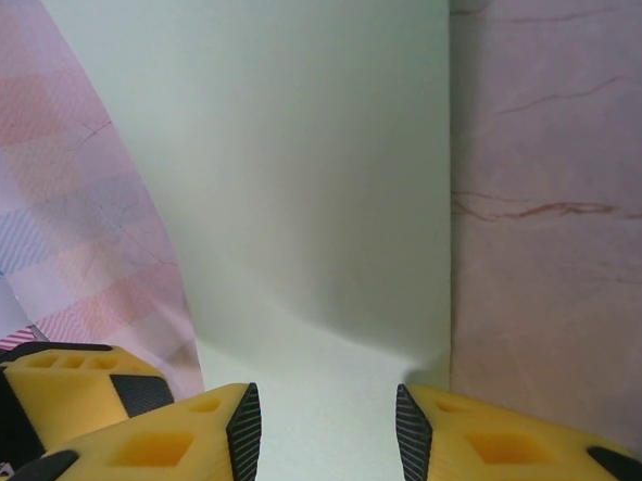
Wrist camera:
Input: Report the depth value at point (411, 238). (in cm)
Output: about 7.2 cm
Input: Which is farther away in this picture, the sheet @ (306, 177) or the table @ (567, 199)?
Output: the sheet
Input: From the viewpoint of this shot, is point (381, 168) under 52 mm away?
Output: no
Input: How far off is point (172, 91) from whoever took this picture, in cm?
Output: about 10.2 cm
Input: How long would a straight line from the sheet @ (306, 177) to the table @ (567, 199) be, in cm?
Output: about 4.5 cm
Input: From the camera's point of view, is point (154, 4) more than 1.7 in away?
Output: yes
